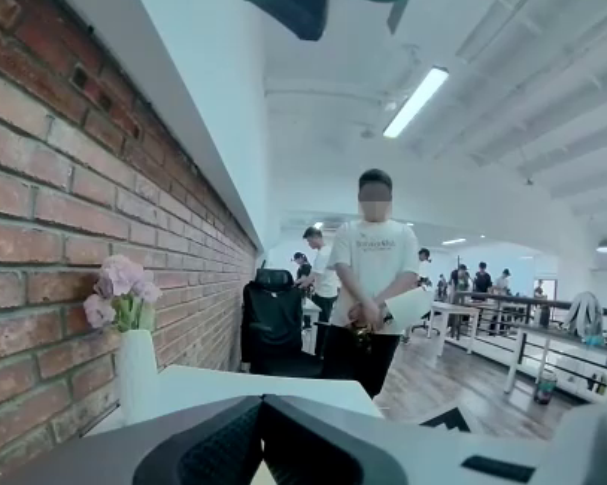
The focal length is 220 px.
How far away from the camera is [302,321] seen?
168.2 centimetres

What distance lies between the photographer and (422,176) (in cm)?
356.9

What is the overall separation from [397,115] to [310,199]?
153.7 cm

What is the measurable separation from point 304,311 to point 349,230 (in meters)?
1.13

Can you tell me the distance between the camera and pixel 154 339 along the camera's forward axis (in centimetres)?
47.0

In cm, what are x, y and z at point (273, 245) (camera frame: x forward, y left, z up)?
(346.5, 45.6, -3.9)

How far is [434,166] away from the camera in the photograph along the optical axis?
11.783 feet

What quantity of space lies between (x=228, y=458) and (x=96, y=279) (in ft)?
1.34

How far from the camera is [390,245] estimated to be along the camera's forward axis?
3.670 ft

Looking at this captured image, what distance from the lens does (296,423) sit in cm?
6.9

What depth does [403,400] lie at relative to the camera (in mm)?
1716

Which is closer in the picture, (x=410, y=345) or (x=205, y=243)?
(x=205, y=243)

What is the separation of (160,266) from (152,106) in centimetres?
41.6

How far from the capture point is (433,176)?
3.60 m

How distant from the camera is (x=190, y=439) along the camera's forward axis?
50 millimetres

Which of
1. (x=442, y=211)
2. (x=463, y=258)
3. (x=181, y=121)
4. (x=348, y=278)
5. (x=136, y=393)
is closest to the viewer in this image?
(x=136, y=393)

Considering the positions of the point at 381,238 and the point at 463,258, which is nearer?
the point at 381,238

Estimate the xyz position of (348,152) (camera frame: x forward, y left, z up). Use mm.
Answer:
(3375, -672, 1332)

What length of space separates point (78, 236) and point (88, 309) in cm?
12.2

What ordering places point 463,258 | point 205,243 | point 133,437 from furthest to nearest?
point 463,258, point 205,243, point 133,437

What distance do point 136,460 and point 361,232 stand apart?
47.48 inches

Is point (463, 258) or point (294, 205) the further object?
point (463, 258)

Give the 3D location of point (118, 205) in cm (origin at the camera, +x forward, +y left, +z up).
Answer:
(36.4, 36.0, 9.3)
